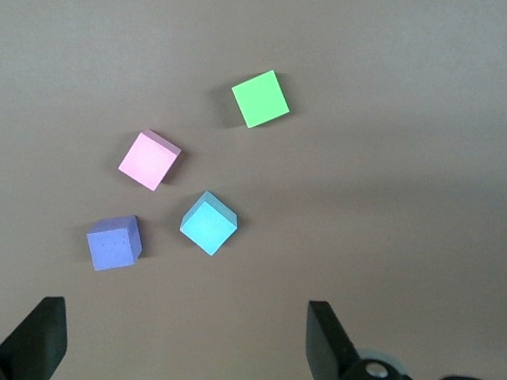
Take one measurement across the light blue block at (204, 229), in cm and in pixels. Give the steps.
Physical size ≈ 7.0 cm
Endpoints: (193, 242), (224, 206)
Size in the image = √((224 - 193)² + (242 - 206)²) = 48 px
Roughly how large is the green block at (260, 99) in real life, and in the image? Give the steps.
Physical size ≈ 6.1 cm
Endpoints: (239, 108), (281, 91)
Size in the image = √((281 - 239)² + (108 - 91)²) = 45 px
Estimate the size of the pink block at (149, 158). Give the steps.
Physical size ≈ 7.1 cm
Endpoints: (136, 180), (162, 138)
Size in the image = √((162 - 136)² + (180 - 138)²) = 49 px
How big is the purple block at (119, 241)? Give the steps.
Physical size ≈ 7.6 cm
Endpoints: (89, 247), (139, 238)
Size in the image = √((139 - 89)² + (247 - 238)²) = 51 px
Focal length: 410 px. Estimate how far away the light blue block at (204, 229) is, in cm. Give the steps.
Distance from the camera = focal length × physical size / size in the image = 410 × 7.0 / 48 = 59.8 cm
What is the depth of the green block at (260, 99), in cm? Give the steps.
Distance from the camera = focal length × physical size / size in the image = 410 × 6.1 / 45 = 55.6 cm
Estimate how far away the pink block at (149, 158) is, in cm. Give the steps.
Distance from the camera = focal length × physical size / size in the image = 410 × 7.1 / 49 = 59.4 cm
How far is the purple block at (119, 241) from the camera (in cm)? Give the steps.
Distance from the camera = focal length × physical size / size in the image = 410 × 7.6 / 51 = 61.1 cm
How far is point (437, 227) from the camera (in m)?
0.640
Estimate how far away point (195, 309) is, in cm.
68.6
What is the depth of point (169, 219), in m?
0.656
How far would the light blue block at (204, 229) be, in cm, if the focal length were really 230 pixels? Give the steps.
Distance from the camera = focal length × physical size / size in the image = 230 × 7.0 / 48 = 33.5 cm
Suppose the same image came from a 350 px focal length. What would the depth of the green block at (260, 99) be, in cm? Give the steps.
Distance from the camera = focal length × physical size / size in the image = 350 × 6.1 / 45 = 47.4 cm
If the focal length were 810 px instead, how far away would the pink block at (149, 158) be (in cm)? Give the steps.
Distance from the camera = focal length × physical size / size in the image = 810 × 7.1 / 49 = 117.4 cm
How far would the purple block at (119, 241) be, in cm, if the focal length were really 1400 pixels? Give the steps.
Distance from the camera = focal length × physical size / size in the image = 1400 × 7.6 / 51 = 208.6 cm
